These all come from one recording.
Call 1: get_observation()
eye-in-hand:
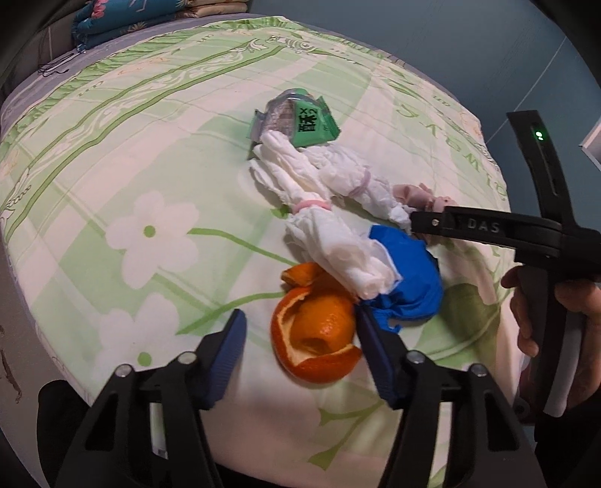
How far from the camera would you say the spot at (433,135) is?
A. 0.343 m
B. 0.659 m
A
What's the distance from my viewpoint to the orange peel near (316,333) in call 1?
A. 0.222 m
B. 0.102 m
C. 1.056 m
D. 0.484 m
B
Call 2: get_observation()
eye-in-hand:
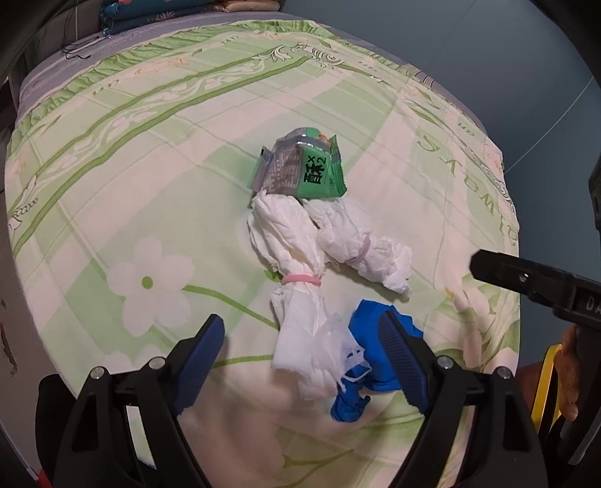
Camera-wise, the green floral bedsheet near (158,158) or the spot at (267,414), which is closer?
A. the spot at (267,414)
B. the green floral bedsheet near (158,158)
A
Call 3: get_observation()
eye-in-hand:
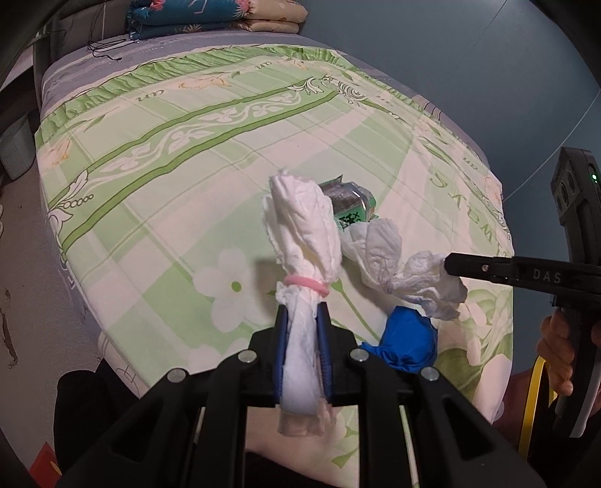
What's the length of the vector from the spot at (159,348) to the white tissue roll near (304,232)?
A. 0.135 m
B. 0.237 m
A
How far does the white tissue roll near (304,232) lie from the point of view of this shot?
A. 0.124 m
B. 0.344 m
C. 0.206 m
A
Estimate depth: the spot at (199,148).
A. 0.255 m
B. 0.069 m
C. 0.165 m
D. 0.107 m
A
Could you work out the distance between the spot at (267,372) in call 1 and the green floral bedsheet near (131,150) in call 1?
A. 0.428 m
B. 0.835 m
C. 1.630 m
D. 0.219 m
D
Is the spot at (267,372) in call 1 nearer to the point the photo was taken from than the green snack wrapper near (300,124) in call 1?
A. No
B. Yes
B
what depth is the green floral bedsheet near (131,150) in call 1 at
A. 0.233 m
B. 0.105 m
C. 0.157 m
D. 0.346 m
C
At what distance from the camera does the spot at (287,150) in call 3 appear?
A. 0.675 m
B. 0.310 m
B
